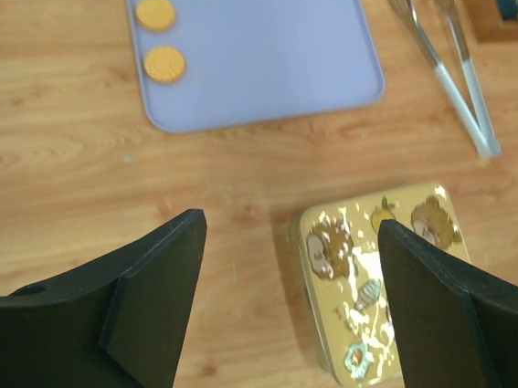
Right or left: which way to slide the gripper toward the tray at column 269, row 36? Left.
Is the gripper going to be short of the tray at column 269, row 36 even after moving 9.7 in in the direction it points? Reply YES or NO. YES.
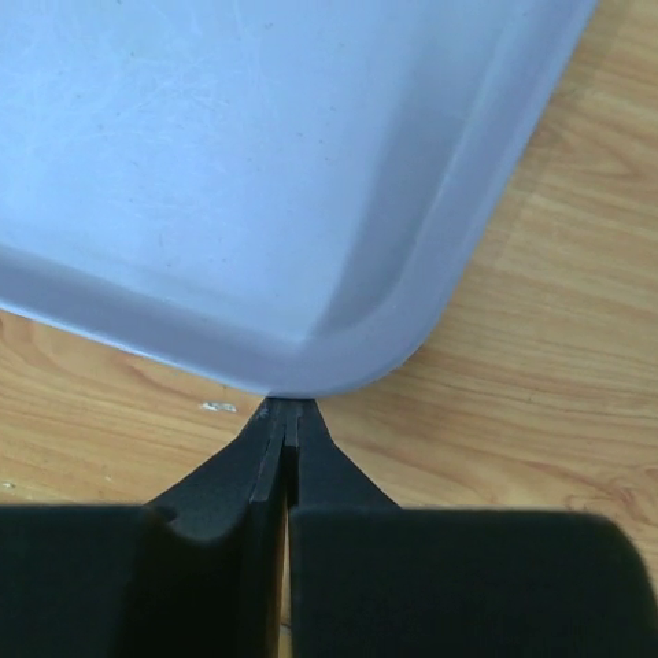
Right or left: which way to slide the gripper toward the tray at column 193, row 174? Left.
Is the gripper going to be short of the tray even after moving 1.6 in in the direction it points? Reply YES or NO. NO.
